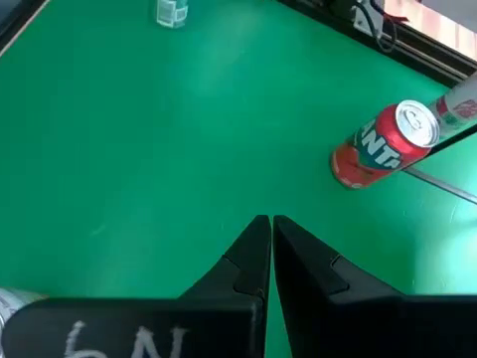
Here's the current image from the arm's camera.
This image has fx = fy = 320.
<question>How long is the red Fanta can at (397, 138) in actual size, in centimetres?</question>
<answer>12.9 centimetres</answer>
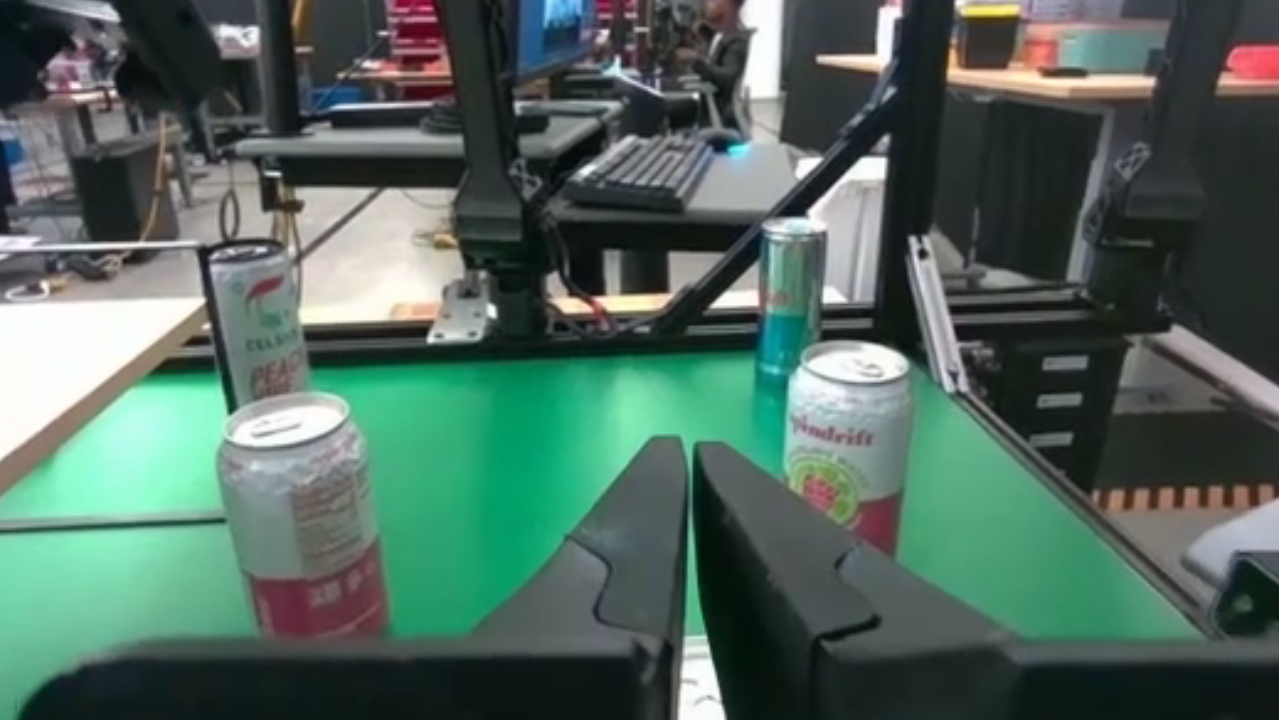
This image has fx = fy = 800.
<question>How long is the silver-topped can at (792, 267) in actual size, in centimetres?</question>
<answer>13.1 centimetres</answer>
